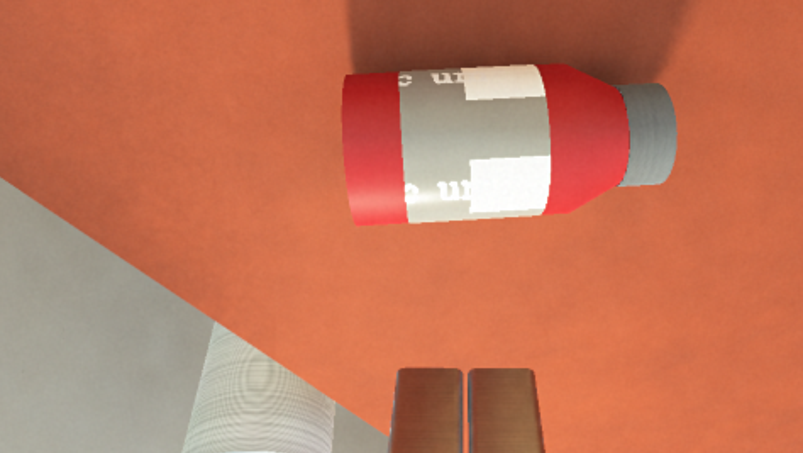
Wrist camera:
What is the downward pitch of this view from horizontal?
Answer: 42°
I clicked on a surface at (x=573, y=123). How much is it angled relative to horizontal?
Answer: 51°
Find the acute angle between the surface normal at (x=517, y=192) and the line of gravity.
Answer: 1°
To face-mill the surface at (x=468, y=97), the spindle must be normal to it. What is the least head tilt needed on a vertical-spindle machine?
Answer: 74°
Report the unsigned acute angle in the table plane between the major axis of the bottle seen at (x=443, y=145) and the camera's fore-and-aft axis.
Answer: 87°
